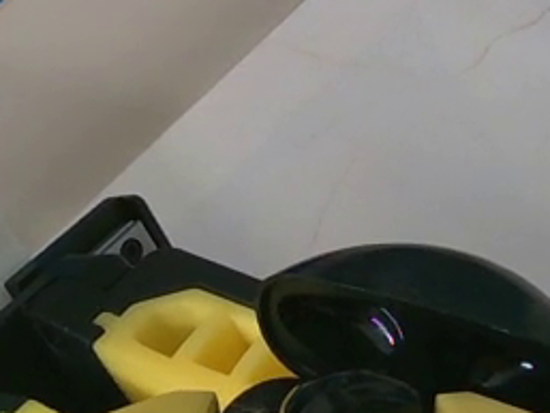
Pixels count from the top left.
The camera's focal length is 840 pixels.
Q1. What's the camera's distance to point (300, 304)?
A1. 112mm.

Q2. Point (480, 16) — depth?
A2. 493mm.

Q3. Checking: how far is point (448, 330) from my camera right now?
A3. 98mm.

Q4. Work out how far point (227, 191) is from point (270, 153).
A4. 36mm.

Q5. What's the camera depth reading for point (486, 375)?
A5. 97mm.

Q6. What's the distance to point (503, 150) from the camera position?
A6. 423mm.

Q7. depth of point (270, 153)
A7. 528mm.

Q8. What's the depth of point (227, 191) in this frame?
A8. 530mm.

